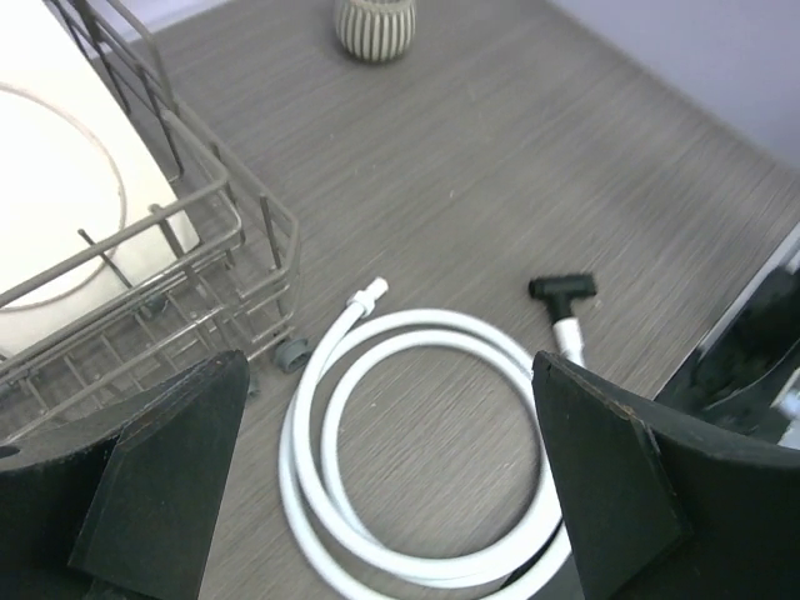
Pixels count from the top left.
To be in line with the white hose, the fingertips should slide 60 millimetres to the right.
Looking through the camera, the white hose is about 466 millimetres away.
